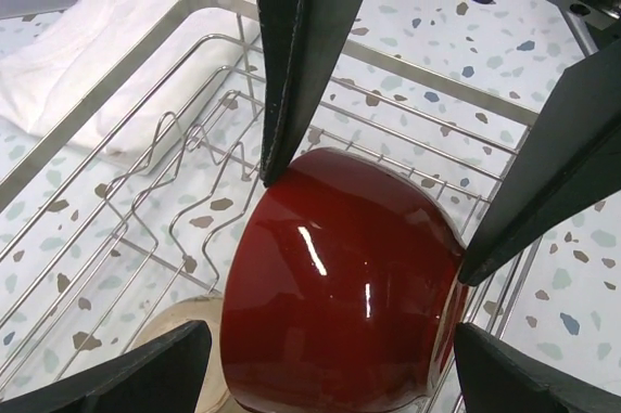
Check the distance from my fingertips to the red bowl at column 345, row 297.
2.8 centimeters
